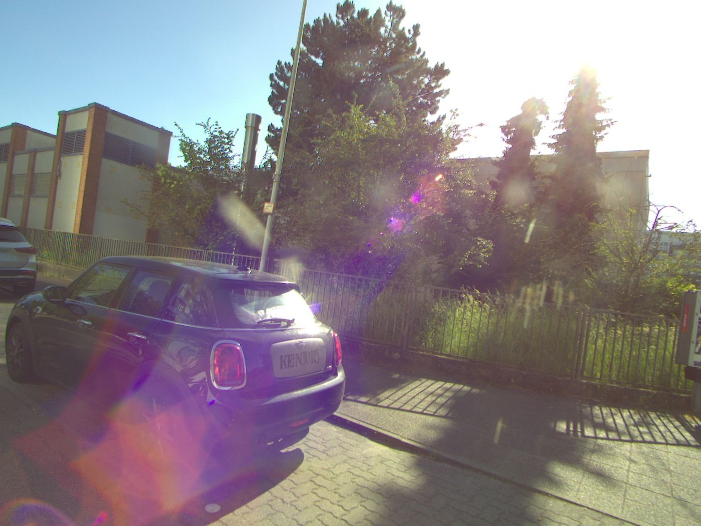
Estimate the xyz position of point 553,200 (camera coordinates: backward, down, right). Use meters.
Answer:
(-16.77, -2.29, 7.74)

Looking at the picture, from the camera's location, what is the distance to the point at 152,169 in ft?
51.7

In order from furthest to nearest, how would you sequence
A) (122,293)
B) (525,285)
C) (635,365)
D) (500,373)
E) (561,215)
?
(561,215)
(525,285)
(635,365)
(500,373)
(122,293)

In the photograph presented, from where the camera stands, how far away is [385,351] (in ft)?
23.1

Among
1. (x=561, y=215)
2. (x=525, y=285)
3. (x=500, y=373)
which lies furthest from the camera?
(x=561, y=215)

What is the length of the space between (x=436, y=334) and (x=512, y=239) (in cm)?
876

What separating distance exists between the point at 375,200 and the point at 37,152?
58.5 feet

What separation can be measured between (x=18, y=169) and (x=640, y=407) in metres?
25.8

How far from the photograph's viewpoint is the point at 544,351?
735 centimetres

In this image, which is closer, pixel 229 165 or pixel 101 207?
pixel 229 165

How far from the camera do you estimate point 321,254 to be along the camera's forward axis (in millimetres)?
11236

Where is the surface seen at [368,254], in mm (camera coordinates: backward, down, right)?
(-9833, -175, 404)

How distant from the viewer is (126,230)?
58.9 ft

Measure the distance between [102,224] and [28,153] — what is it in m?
6.98

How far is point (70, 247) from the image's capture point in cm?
1362

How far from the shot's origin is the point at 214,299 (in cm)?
315

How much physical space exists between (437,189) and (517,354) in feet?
15.7

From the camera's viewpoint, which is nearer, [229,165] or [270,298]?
[270,298]

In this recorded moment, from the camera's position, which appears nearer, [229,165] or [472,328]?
[472,328]

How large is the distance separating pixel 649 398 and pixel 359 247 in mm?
6608

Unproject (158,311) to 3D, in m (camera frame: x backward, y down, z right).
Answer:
(-3.71, 0.41, -1.67)

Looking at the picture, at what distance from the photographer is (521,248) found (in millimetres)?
14800

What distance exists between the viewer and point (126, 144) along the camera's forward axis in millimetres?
17695
